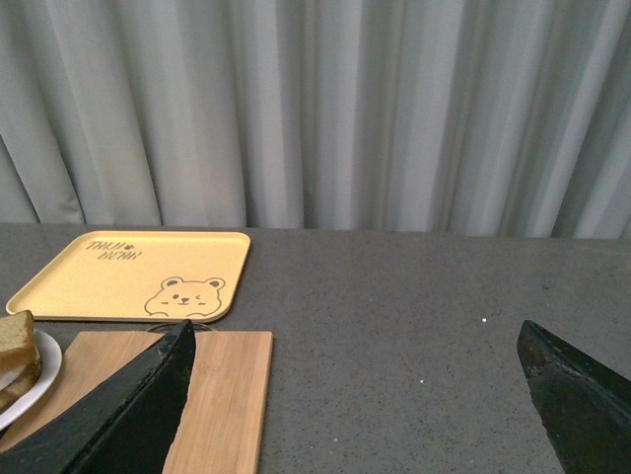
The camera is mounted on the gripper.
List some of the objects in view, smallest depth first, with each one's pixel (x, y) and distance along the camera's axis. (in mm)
wooden cutting board: [220, 430]; 366 mm
sandwich: [21, 364]; 398 mm
white plate: [48, 348]; 453 mm
yellow bear tray: [101, 276]; 607 mm
gray curtain: [508, 118]; 629 mm

